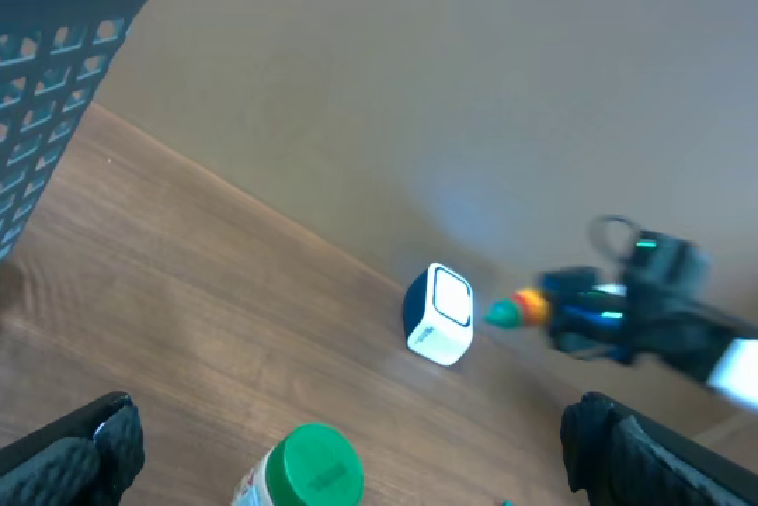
Left or right of the claw is the green-lidded bottle?
(A) right (B) left
(B) left

Need depth of the green-lidded bottle from the camera.
(A) 10.3 centimeters (B) 21.3 centimeters (C) 5.0 centimeters
(B) 21.3 centimeters

In the gripper's frame of reference, is the green-lidded bottle up or down from the jaws' axis, and how much?
(A) down by 11.3 centimeters (B) up by 11.3 centimeters
(A) down by 11.3 centimeters

